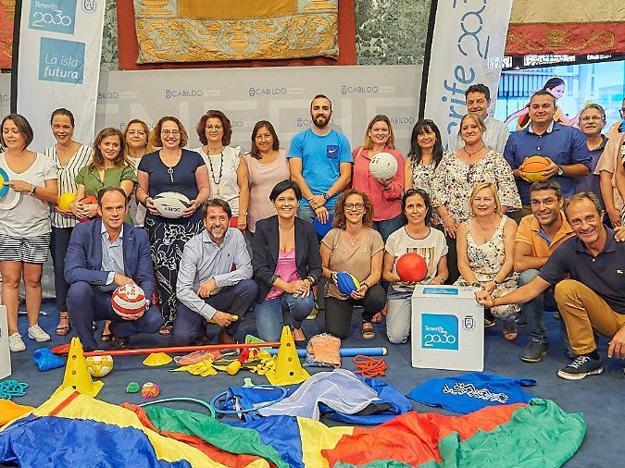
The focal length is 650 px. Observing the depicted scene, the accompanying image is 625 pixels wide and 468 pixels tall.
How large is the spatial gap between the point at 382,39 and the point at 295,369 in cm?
422

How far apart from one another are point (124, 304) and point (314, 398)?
144cm

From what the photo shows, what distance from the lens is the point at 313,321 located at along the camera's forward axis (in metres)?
4.96

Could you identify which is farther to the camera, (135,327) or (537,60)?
(537,60)

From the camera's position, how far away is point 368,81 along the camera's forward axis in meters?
6.01

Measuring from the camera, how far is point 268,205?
4.88 m

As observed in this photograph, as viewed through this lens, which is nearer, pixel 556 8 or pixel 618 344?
pixel 618 344

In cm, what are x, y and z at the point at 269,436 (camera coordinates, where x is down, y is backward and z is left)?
(83, -268, 17)

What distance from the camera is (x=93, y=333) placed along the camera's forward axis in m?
4.06

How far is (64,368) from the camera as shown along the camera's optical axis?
3884mm

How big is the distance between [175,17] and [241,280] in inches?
133

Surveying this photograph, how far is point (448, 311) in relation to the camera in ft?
12.1

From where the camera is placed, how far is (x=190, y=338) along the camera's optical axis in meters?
4.15

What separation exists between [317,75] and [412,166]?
1.78 meters

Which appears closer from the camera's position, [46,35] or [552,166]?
[552,166]

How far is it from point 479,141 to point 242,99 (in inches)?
97.3

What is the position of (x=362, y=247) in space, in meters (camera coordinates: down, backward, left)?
(0.09, -4.41, -0.34)

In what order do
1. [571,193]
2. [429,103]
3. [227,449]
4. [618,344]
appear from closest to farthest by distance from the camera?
[227,449] < [618,344] < [571,193] < [429,103]

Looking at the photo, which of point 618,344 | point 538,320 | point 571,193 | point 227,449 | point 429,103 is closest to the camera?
point 227,449

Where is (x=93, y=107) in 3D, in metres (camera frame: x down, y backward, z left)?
(-1.10, -5.69, 1.91)

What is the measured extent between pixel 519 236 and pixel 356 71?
2.55 metres

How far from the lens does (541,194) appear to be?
3822 mm

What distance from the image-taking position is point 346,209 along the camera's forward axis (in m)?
4.37
